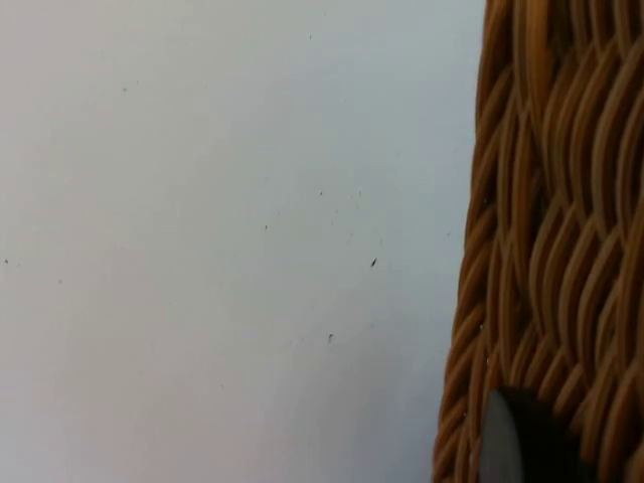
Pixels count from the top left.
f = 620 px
(1) Please identify which of the surface at 321,319 and the surface at 141,162 is nearest the camera.
Solution: surface at 141,162
(2) Where along the depth axis is the surface at 251,385, counting from the camera, in inches? Digits only.
Solution: 12.3
(3) How far does the surface at 31,259 lie from the point of view of this shot, in inches? Digits only.
Solution: 9.6
(4) What distance separates the surface at 368,151 from the camera, in inches? Digits only.
Solution: 15.2
(5) Work out how far the surface at 327,450 is from the camera's viewpoint. Report lengths in inches. Digits only.
Solution: 13.6
